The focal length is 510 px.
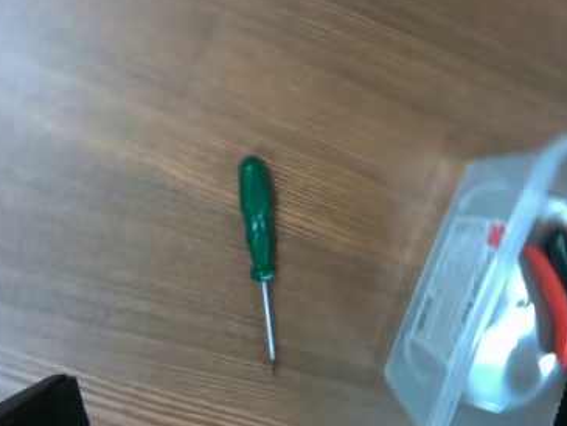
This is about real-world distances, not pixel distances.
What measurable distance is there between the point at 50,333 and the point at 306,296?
5.91 inches

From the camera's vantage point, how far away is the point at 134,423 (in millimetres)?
310

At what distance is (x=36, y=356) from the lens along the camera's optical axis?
298mm

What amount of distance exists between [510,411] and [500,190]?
189 mm

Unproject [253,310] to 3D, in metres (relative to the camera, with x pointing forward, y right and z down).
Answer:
(0.315, -0.018, 0.060)

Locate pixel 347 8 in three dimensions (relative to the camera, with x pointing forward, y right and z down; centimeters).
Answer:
(30.7, 3.9, -12.4)

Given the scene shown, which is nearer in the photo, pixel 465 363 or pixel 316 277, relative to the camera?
pixel 465 363

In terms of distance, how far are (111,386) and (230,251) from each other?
0.11 m

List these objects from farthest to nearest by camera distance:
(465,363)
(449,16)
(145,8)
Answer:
(449,16)
(145,8)
(465,363)

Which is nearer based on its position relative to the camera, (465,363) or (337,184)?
(465,363)

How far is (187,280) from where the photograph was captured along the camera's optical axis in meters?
0.31

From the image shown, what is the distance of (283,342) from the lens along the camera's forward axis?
32.0 centimetres

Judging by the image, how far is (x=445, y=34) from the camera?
31.8cm

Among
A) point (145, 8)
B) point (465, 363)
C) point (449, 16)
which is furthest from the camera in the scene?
point (449, 16)

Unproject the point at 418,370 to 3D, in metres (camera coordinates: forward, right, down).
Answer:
(0.272, 0.075, 0.087)

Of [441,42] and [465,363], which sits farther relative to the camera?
[441,42]

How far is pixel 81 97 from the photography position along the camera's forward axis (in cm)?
28.9

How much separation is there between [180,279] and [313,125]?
12.2 centimetres

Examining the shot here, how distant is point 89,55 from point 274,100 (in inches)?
4.10

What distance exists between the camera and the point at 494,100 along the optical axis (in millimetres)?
328

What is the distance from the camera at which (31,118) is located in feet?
0.94

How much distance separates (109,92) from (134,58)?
0.077 feet

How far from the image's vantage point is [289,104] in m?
0.31
